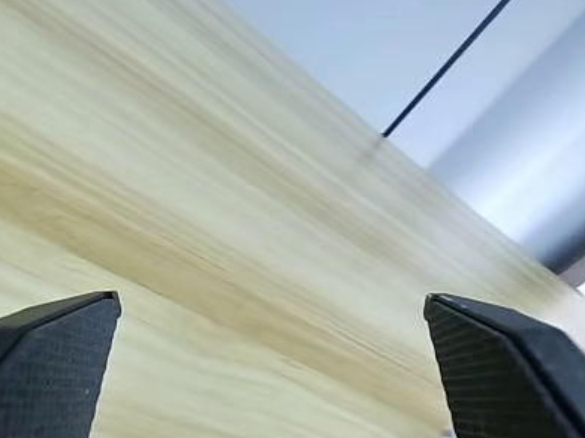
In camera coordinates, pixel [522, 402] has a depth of 2.4 in.
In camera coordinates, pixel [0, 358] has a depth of 2.3 in.
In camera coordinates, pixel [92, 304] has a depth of 3.5 in.
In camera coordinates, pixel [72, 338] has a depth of 3.1 in.
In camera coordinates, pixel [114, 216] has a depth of 7.5 in.
